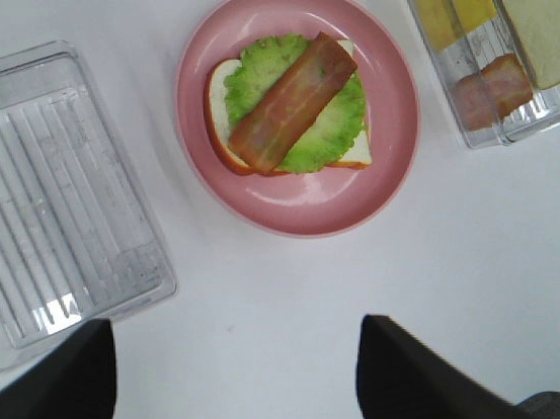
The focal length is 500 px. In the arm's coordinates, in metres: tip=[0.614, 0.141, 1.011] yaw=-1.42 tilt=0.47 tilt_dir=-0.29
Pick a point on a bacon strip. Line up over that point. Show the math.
Bacon strip: at (262, 139)
Going straight down, the gripper lands at: (151, 280)
Offset right in the picture ≈ 0.081 m
Offset up in the picture ≈ 0.111 m
Picture right, in the arm's axes = (cos(yaw), sin(yaw)) = (cos(-1.42), sin(-1.42)) = (0.150, -0.989)
Picture up, in the arm's axes = (-sin(yaw), cos(yaw)) = (0.989, 0.150)
Move = offset right * picture right + offset up * picture up = 0.081 * (0.150, -0.989) + 0.111 * (0.989, 0.150) = (0.122, -0.063) m
Target = tip + move = (0.614, 0.141) + (0.122, -0.063) = (0.736, 0.078) m
Distance to move = sqrt(0.122^2 + (-0.063)^2) = 0.137 m
Lined up before moving (within 0.02 m)? 0.137 >= 0.02, so no
